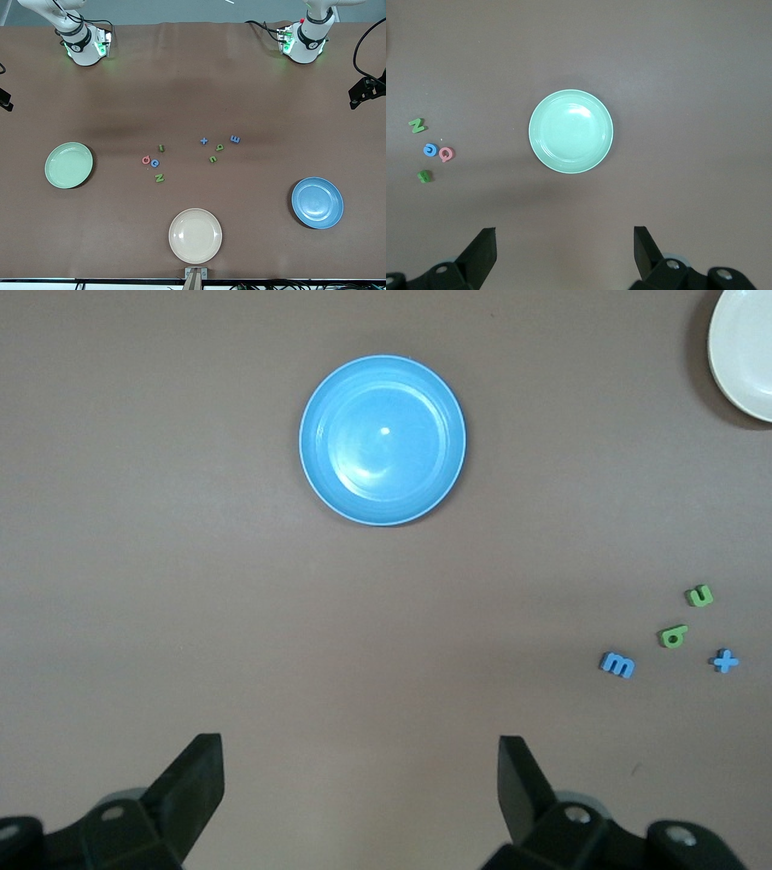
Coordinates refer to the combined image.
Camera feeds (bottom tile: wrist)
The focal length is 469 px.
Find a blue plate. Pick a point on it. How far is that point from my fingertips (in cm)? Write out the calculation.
Where the fingertips would meet: at (360, 762), depth ~ 16.4 cm
Blue plate: at (382, 440), depth ~ 57.3 cm
Forward = object depth - fingertip depth = 57.3 - 16.4 = 40.9 cm
Right of the fingertips ~ 0.2 cm
Down from the fingertips ~ -23.9 cm
Straight-line distance = sqrt(forward**2 + right**2 + down**2) = sqrt(40.9**2 + 0.2**2 + (-23.9)**2) = 47.4 cm
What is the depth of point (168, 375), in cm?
58.4
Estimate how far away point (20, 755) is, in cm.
63.7
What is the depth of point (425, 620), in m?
0.599
